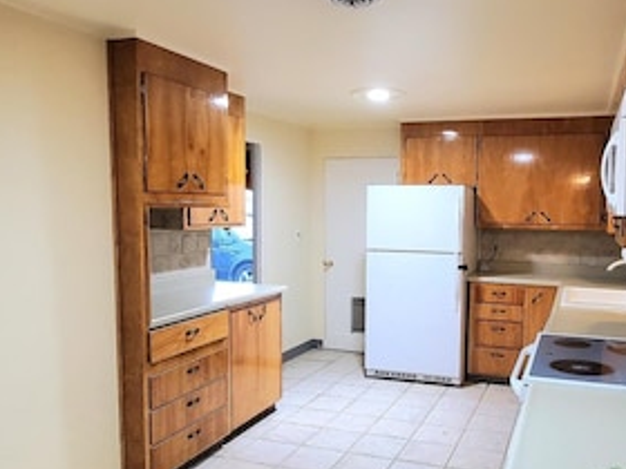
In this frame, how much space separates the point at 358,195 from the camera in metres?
5.40

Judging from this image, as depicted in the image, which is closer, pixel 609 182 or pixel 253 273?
pixel 609 182

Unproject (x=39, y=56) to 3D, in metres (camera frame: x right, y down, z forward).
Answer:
(-1.06, -0.70, 2.49)

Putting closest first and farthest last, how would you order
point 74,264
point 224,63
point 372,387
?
point 74,264, point 224,63, point 372,387

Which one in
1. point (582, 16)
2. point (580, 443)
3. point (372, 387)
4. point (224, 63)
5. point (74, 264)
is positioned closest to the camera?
point (580, 443)

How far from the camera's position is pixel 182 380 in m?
3.10

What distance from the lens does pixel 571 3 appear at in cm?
200

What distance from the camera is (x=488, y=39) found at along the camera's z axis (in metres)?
2.47

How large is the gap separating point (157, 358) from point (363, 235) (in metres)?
2.85

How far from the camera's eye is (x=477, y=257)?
4931 mm

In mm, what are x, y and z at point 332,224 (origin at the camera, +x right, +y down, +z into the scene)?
(218, -90, 5506)

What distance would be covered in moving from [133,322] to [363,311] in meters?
2.99

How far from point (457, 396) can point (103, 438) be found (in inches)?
99.1

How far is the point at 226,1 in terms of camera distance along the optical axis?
2214 mm

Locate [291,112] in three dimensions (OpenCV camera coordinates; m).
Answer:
(-0.14, -0.98, 4.77)

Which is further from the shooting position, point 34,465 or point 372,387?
point 372,387

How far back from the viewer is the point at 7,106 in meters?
2.38

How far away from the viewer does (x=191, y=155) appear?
10.1ft

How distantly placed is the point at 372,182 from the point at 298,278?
1.13 metres

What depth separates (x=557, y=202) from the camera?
441cm

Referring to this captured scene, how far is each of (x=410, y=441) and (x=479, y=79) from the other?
2206 millimetres

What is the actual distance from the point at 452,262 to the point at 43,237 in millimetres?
2871

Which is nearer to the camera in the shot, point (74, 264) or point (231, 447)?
point (74, 264)
